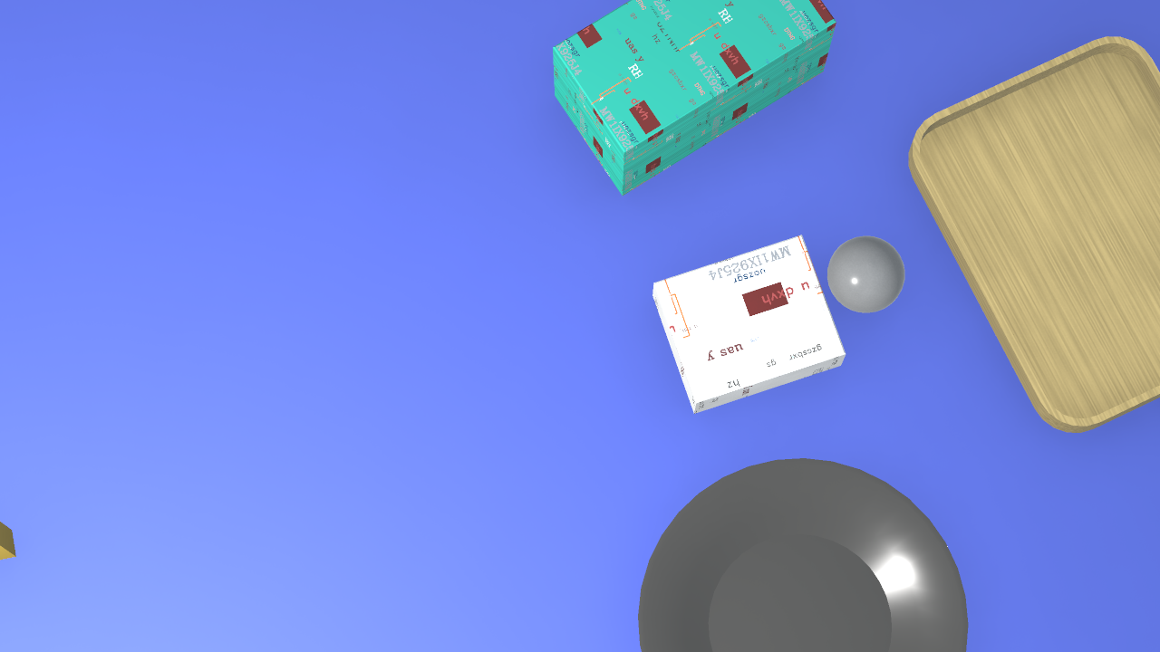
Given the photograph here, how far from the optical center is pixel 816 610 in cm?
131.4

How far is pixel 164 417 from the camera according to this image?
52.87 inches

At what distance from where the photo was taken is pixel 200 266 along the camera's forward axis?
1362 millimetres

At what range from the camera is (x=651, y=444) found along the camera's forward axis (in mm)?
1339

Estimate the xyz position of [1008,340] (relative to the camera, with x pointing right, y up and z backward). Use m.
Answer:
(0.219, -0.007, -1.332)

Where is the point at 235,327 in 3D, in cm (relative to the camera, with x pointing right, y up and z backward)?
(-18.0, -0.1, -135.4)

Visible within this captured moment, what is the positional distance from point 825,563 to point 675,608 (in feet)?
0.265

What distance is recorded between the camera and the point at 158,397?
134.5cm

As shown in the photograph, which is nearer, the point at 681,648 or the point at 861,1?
the point at 681,648

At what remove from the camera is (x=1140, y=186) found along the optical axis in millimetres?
1367

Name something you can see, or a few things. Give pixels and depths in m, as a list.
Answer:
- tray (1059, 224): 1.362 m
- ball (865, 274): 1.319 m

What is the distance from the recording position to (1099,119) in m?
1.375

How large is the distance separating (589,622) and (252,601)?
0.172 m

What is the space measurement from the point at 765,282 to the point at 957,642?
0.206 metres

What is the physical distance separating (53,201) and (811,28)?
40.8 cm

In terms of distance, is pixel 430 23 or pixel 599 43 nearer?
pixel 599 43

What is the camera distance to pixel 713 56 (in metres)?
1.306
